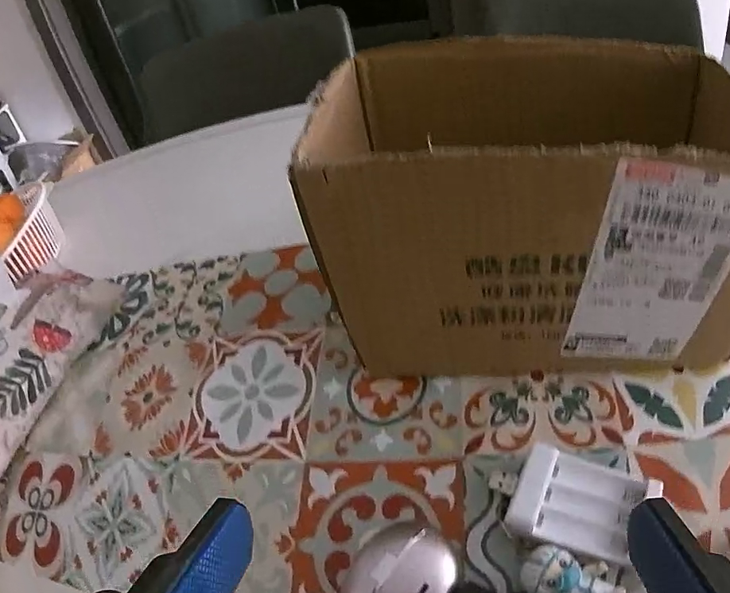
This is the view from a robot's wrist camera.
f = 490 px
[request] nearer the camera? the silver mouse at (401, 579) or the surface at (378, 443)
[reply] The silver mouse at (401, 579).
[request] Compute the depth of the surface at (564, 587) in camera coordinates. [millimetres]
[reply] 173 millimetres.
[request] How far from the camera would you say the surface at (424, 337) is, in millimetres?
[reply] 257 millimetres.
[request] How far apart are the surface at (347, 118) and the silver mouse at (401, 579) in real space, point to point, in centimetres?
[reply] 24.9 centimetres.
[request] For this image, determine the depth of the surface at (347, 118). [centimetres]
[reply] 27.9 centimetres.
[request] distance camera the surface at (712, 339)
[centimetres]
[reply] 22.1 centimetres.
